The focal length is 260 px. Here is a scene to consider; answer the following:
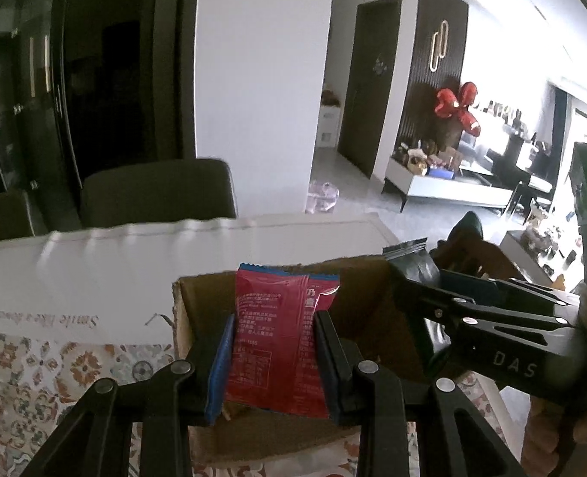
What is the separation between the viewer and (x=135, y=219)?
50.3 cm

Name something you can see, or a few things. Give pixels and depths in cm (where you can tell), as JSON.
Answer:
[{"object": "patterned tablecloth", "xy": [40, 371]}, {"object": "open cardboard box", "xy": [367, 303], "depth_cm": 29.6}, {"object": "red snack packet", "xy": [281, 341], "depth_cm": 11.2}, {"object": "white table strip", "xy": [104, 269], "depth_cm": 38.2}]

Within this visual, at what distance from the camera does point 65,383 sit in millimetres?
207

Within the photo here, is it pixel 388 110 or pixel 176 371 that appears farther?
pixel 388 110

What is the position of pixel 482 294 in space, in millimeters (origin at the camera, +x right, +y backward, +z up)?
(129, -142, -35)

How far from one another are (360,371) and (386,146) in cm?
263.8

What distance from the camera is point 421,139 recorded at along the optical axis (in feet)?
7.27

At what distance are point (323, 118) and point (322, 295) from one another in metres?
3.42

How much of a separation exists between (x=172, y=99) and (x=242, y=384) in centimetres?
133.6

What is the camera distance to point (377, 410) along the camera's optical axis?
6.2cm

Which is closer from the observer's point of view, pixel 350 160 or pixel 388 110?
pixel 388 110

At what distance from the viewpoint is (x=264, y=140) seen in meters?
1.21

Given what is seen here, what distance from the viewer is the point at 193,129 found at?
1.07m

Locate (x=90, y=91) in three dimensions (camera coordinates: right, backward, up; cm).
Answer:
(-102.0, -89.4, 78.5)

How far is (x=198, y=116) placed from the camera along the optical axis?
104.3 centimetres

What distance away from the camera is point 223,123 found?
110.1cm

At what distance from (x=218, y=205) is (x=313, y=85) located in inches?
34.95

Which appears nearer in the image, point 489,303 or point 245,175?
point 489,303
